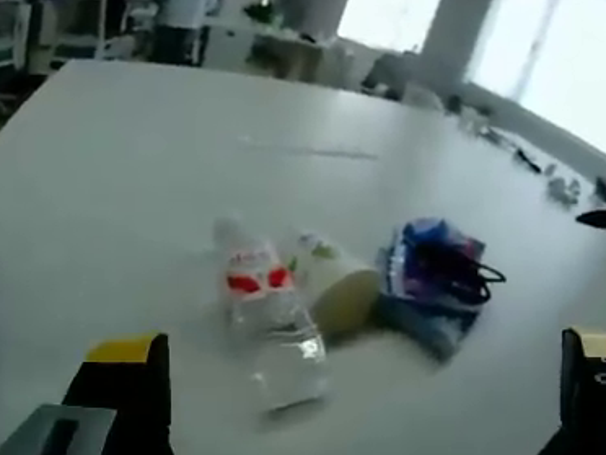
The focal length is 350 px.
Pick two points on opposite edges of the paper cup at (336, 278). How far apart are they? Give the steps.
Real size ≈ 9.4 cm
Edge pixels: (312, 232), (361, 326)
Size in the image = sqrt((361 - 312)^2 + (326 - 232)^2) = 106 px
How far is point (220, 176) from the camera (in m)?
0.447
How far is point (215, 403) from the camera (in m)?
0.184
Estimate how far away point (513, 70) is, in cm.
257.6
